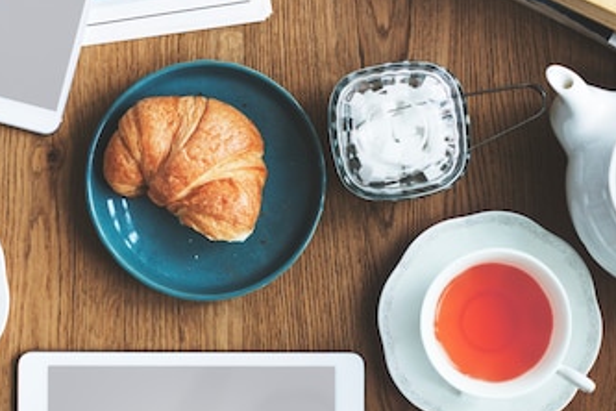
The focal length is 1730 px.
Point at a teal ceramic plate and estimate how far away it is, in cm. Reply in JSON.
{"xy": [184, 245], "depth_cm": 118.2}
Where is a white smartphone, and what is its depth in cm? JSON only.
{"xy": [30, 13], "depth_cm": 118.4}
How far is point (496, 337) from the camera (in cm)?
115.1
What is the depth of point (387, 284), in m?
1.17
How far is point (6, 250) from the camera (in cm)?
118.7
